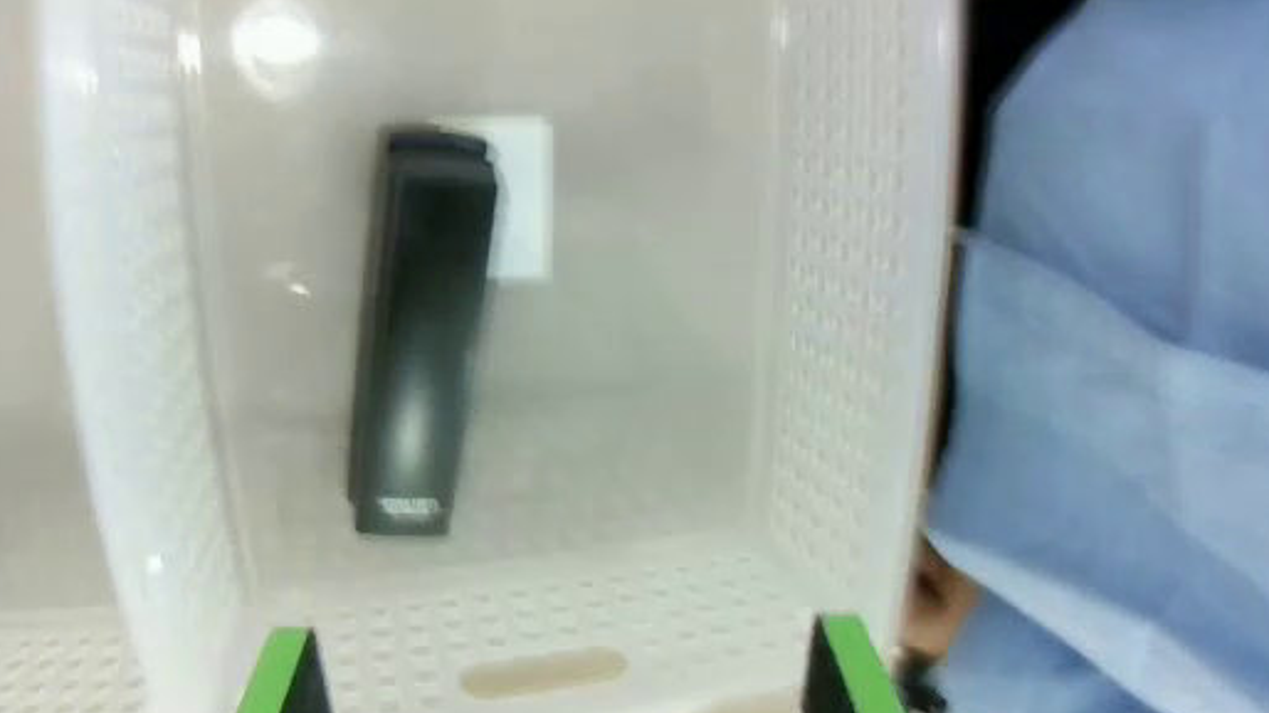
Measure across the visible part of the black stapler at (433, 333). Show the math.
Real span ≈ 3.1 cm
Edges: (361, 327), (479, 338)
Span in pixels = √((479 - 361)² + (338 - 327)²) = 119 px
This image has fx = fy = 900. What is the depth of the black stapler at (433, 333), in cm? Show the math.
Distance = focal length · real span / span in pixels = 900 · 3.1 / 119 = 23.4 cm
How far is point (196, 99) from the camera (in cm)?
23.9
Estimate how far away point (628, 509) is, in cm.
31.0
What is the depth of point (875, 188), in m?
0.238
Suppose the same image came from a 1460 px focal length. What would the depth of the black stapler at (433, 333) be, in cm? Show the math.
Distance = focal length · real span / span in pixels = 1460 · 3.1 / 119 = 38.0 cm
